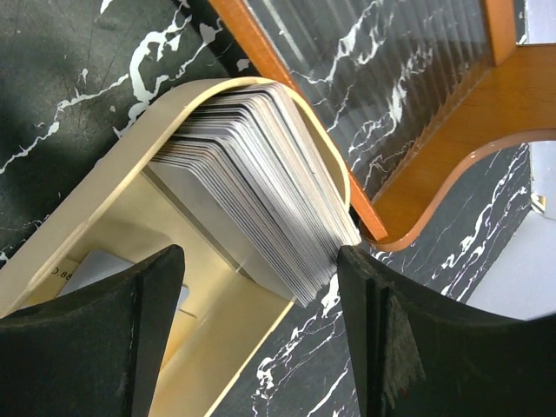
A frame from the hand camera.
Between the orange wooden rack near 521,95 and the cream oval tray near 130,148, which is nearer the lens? The cream oval tray, it seems.
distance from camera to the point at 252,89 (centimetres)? Approximately 11.3cm.
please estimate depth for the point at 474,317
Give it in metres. Roughly 0.064m.
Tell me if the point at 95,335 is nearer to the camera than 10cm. Yes
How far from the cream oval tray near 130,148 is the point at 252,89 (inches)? Approximately 1.8in.
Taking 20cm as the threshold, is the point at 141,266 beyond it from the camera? No
